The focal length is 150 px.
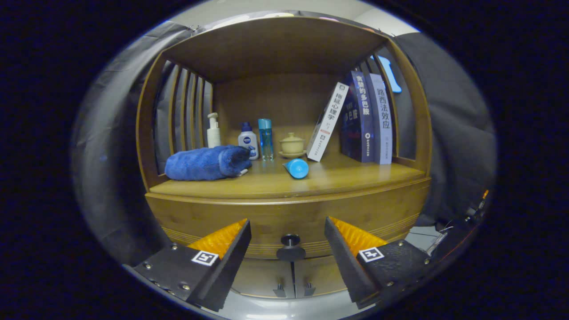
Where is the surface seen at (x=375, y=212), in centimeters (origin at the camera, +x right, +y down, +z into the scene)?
(13.1, 8.0, 18.0)

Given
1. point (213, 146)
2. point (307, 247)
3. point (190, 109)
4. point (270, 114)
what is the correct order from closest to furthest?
point (307, 247)
point (190, 109)
point (213, 146)
point (270, 114)

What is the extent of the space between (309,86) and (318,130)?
0.279m

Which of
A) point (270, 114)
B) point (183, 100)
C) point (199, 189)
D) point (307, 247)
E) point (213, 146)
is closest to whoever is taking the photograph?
point (307, 247)

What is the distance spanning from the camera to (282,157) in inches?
18.40

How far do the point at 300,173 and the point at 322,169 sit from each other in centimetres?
7.9

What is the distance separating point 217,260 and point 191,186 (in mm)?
196

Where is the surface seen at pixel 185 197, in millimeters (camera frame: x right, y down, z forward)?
(-160, 57, 183)

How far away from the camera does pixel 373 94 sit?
0.251 m

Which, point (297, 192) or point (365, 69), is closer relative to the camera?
point (297, 192)

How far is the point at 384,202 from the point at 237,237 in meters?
0.200

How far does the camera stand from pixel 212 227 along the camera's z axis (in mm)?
179

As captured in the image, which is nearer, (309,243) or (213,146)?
(309,243)

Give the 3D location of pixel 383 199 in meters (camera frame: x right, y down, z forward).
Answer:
(0.142, 0.056, 0.176)

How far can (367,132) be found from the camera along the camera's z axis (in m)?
0.296

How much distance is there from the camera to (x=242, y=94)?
0.469 metres

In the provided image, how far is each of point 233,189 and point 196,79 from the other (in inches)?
16.94

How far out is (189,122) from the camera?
0.330m

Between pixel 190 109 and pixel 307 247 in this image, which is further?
pixel 190 109

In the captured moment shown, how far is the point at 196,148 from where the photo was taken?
1.228ft

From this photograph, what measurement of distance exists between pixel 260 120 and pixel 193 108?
21.7 centimetres

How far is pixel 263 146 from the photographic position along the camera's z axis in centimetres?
44.2

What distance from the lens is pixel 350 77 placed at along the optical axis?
0.928ft
